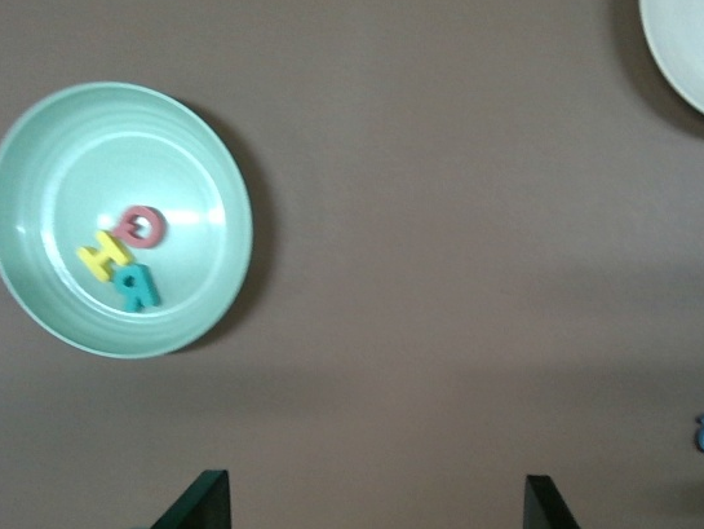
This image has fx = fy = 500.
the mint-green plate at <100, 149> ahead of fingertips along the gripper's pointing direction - 9 inches.
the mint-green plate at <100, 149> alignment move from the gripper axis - 9 inches to the left, then 6 inches up.
